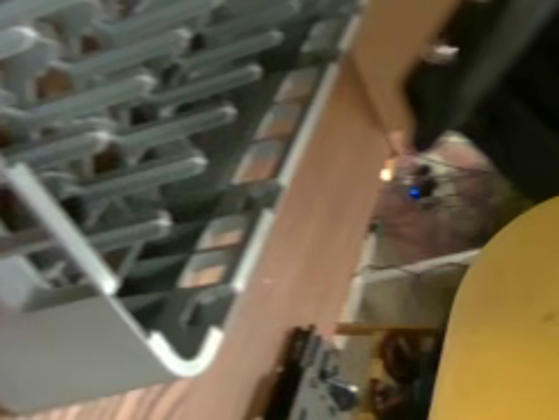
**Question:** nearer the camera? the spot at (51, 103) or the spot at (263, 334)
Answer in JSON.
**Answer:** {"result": "spot at (51, 103)"}

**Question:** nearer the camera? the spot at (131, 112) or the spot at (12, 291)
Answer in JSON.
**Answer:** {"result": "spot at (12, 291)"}

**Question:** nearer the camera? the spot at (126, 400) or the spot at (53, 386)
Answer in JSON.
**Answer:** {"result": "spot at (53, 386)"}

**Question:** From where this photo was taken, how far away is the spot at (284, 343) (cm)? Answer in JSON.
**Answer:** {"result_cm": 61.1}

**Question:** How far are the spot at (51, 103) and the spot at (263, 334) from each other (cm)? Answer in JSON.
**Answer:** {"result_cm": 24.0}

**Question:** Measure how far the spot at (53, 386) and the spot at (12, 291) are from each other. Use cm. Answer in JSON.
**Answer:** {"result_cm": 5.9}

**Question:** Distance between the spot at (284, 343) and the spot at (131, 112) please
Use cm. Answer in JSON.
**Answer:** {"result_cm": 22.5}

